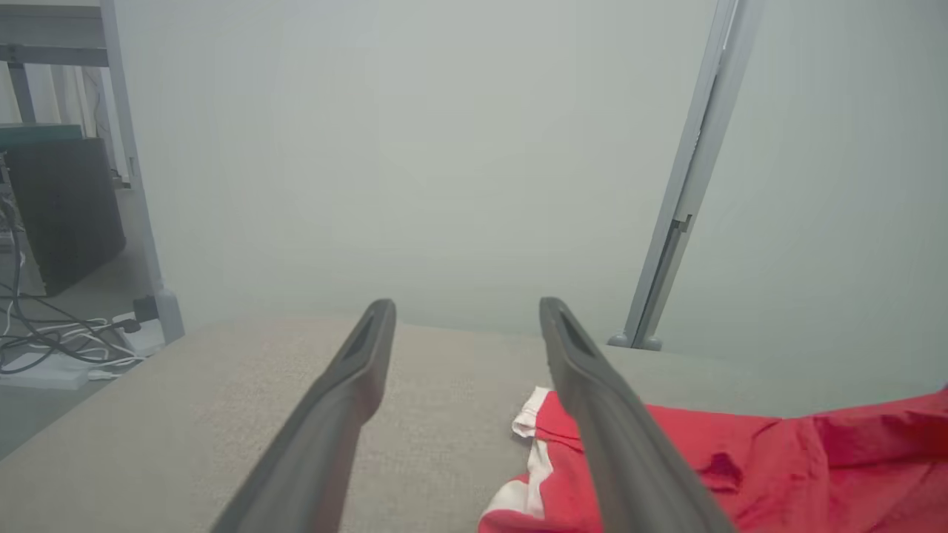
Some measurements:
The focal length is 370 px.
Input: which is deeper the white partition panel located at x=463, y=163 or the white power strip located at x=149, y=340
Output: the white power strip
